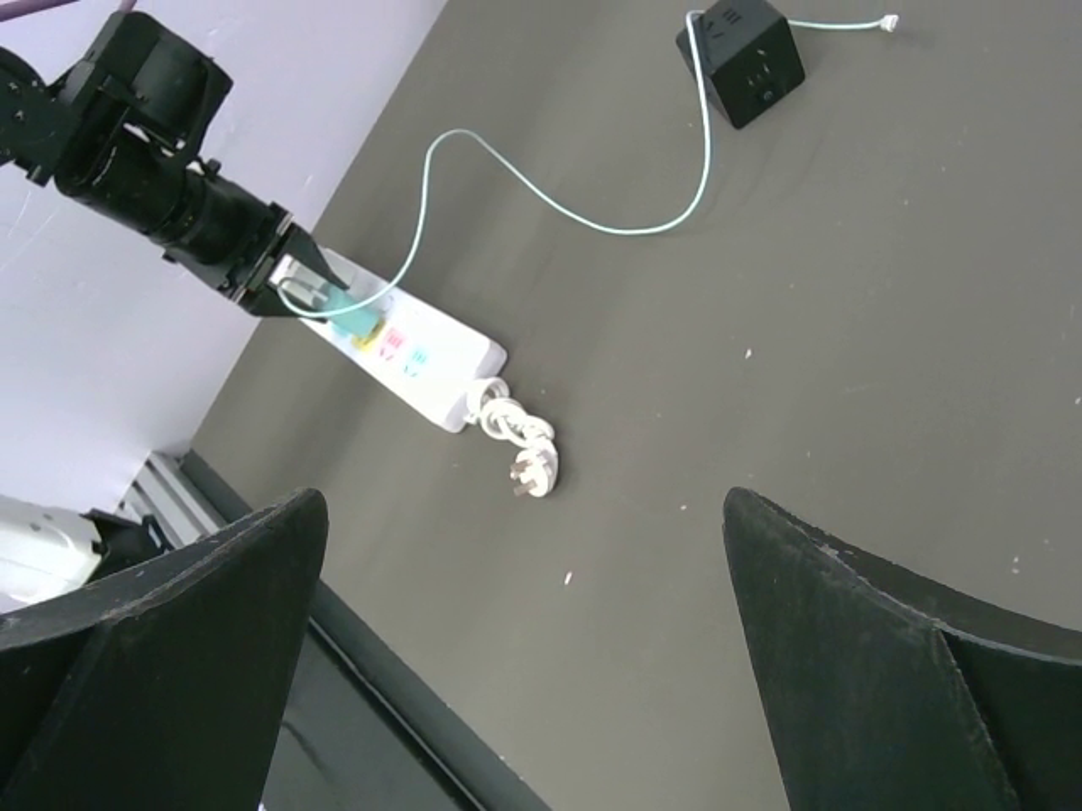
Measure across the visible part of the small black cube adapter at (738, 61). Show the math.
True size ≈ 6.5 cm
Edges: (704, 73), (794, 43)
Apparent size = sqrt((794 - 704)^2 + (73 - 43)^2) = 95 px
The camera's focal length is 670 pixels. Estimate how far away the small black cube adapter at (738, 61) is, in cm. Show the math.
Depth = focal length * true size / apparent size = 670 * 6.5 / 95 = 45.8 cm
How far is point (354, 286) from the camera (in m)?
0.65
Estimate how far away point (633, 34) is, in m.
0.60
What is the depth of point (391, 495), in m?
0.56
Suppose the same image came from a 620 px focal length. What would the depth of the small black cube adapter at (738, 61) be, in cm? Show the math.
Depth = focal length * true size / apparent size = 620 * 6.5 / 95 = 42.4 cm
